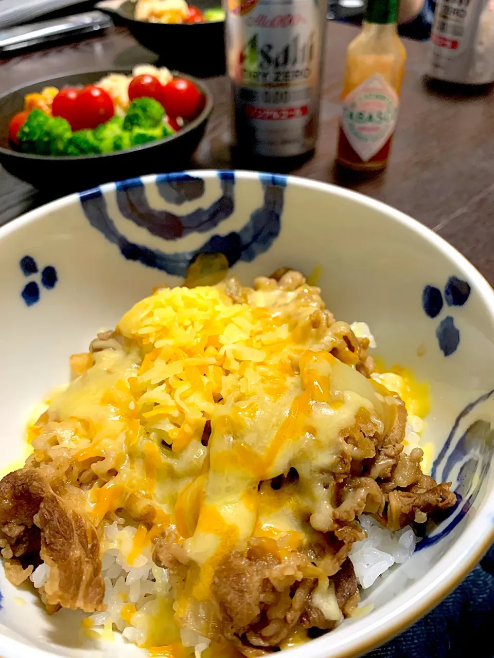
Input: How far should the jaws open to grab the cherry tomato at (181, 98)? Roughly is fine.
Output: 3 centimeters.
